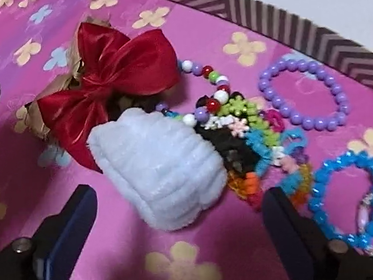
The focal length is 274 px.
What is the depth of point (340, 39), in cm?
17.4
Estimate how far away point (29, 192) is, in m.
0.192
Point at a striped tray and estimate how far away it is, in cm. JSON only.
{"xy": [260, 8], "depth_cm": 20.8}
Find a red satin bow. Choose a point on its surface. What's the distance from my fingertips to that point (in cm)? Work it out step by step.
Where the fingertips would meet: at (178, 192), depth ≈ 12.9 cm
Red satin bow: at (117, 76), depth ≈ 19.0 cm
Forward = object depth - fingertip depth = 19.0 - 12.9 = 6.1 cm
Right of the fingertips ≈ -4.3 cm
Down from the fingertips ≈ -6.6 cm
Total distance = √(forward² + right² + down²) = √(6.1² + (-4.3)² + (-6.6)²) = 10.0 cm
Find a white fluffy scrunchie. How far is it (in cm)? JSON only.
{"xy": [165, 164], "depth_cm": 14.3}
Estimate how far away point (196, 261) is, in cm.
14.7
